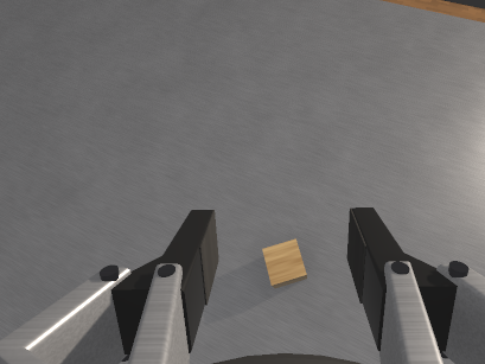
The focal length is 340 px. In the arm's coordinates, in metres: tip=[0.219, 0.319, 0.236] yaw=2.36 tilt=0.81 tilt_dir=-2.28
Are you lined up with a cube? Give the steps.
Cube: at (285, 263)
Where the gripper would land, going straight down: (301, 290)
Error right in the image ≈ -0.015 m
Error up in the image ≈ 0.022 m
Image right, in the arm's axes = (cos(yaw), sin(yaw)) = (cos(2.36), sin(2.36)) = (-0.710, 0.704)
Image up, in the arm's axes = (-sin(yaw), cos(yaw)) = (-0.704, -0.710)
Move = error right × image right + error up × image up = -0.015 × (-0.710, 0.704) + 0.022 × (-0.704, -0.710) = (-0.005, -0.026) m
Target = tip + move = (0.219, 0.319) + (-0.005, -0.026) = (0.214, 0.293) m
Length of the move = √((-0.005)² + (-0.026)²) = 0.026 m
Lined up (within 0.02 m)? 0.026 ≥ 0.02, so no
